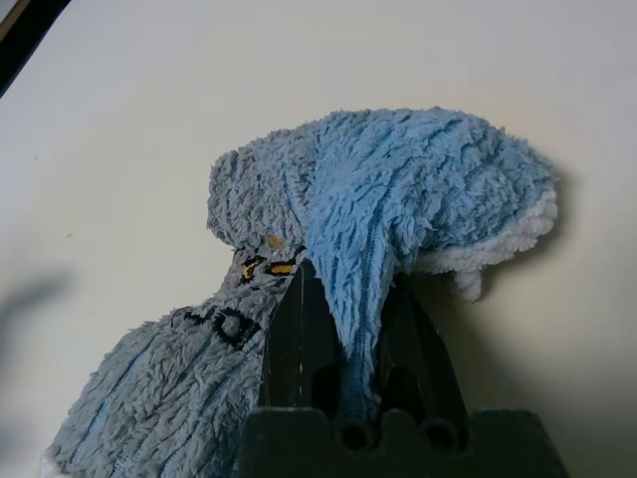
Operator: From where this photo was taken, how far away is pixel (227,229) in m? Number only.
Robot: 0.137
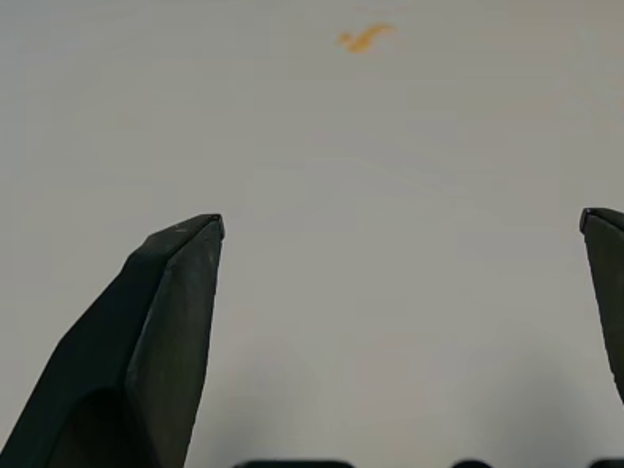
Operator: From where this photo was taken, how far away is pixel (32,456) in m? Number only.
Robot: 0.073
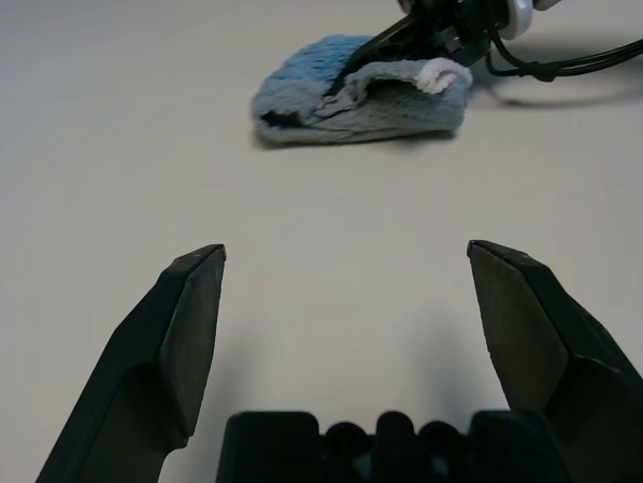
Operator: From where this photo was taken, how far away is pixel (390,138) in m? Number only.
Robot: 0.307
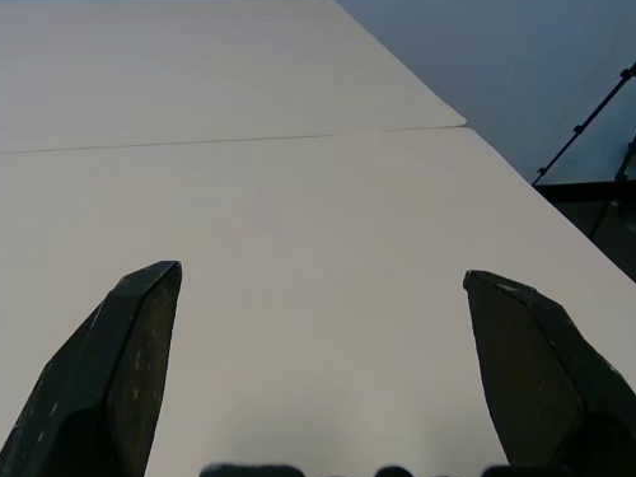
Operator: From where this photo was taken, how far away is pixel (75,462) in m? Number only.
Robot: 0.071
